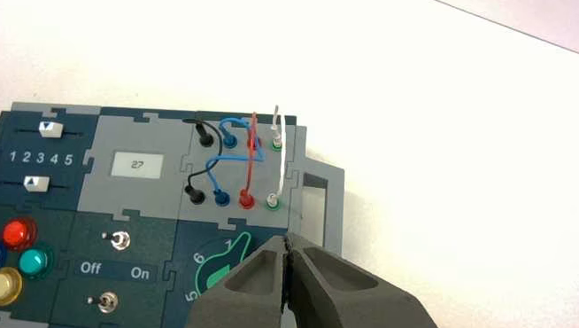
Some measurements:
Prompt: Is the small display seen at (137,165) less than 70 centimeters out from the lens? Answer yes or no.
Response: yes

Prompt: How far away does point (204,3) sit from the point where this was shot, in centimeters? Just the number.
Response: 51.0

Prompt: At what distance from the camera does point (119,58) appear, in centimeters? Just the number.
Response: 48.4

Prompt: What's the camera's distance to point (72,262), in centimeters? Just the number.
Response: 31.9

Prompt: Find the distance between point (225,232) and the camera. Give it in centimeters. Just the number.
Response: 32.7

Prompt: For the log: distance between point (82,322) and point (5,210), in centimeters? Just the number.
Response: 13.4

